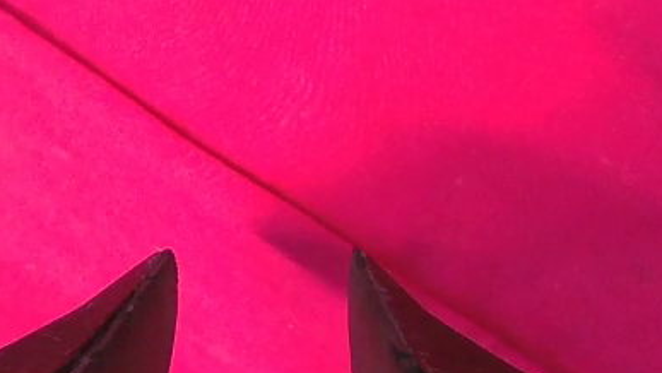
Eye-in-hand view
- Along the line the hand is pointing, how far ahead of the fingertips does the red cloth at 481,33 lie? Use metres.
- about 0.023 m
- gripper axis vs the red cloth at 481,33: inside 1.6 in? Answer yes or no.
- no
